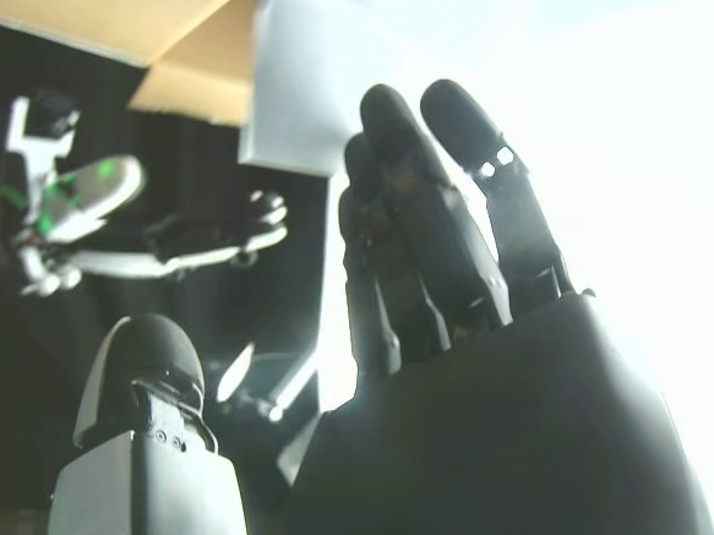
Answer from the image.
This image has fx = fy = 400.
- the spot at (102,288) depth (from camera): 30.0 in
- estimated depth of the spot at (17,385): 29.4 in
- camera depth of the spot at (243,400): 19.7 in
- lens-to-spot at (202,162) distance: 30.5 in
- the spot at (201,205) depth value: 30.8 in
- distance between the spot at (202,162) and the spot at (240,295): 10.1 in
